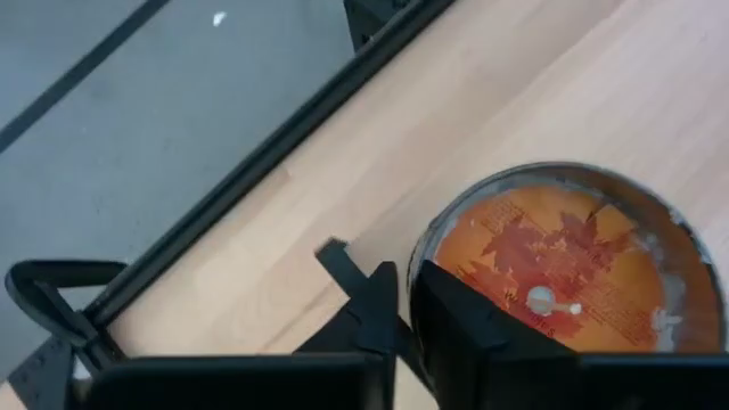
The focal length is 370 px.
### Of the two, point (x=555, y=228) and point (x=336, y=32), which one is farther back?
point (x=336, y=32)

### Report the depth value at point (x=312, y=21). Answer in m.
about 1.138 m

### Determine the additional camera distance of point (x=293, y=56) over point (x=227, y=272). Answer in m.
about 0.878 m

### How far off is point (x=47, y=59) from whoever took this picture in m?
about 1.262 m

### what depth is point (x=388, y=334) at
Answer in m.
about 0.065 m

